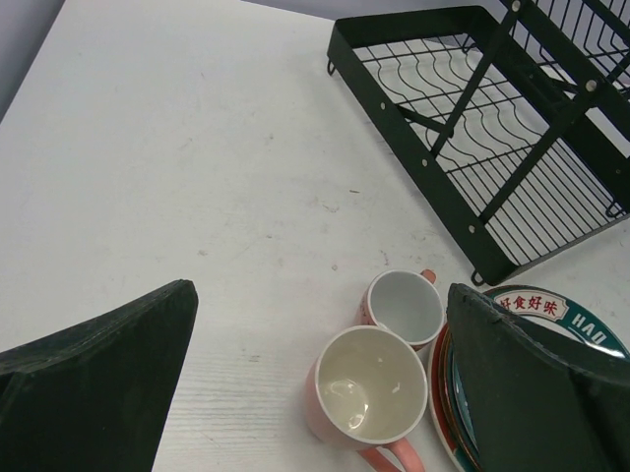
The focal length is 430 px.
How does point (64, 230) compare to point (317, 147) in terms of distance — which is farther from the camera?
point (317, 147)

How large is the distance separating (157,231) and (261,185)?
0.409ft

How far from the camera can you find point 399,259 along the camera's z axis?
477mm

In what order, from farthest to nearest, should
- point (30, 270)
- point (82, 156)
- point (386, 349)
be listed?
point (82, 156)
point (30, 270)
point (386, 349)

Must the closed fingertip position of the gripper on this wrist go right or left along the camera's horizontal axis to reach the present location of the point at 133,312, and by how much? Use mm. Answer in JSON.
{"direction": "left", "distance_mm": 48}

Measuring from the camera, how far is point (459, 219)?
48.2 cm

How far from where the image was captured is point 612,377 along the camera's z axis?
6.5 cm

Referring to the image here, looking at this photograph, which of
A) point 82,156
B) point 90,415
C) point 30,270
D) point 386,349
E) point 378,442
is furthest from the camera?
point 82,156

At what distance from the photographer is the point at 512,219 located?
54.4cm

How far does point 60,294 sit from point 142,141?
19.5cm

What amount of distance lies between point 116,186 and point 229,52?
269 millimetres

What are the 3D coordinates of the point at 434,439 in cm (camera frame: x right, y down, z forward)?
(10.9, 18.5, 37.8)

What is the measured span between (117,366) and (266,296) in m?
0.33

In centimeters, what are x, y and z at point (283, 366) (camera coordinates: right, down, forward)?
(-2.9, 11.9, 39.0)

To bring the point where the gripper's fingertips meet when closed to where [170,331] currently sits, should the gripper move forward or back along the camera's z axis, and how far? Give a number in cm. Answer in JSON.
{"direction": "back", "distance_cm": 2.2}

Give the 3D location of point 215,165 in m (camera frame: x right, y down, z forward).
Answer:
(-0.114, -0.081, 0.497)

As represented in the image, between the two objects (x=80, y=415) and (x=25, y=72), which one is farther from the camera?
(x=25, y=72)

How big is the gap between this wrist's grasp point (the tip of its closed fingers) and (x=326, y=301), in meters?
0.29

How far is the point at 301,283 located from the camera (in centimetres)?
43.8

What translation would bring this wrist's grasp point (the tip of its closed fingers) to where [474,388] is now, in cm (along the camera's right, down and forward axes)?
(4.2, 2.4, -3.4)

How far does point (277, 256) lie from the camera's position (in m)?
0.45

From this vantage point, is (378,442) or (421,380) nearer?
(378,442)

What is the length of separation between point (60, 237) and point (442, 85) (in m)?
0.55

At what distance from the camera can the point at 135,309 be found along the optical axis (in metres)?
0.11

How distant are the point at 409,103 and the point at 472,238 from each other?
9.57 inches

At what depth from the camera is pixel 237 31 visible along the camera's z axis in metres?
0.63

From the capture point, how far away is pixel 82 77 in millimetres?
526
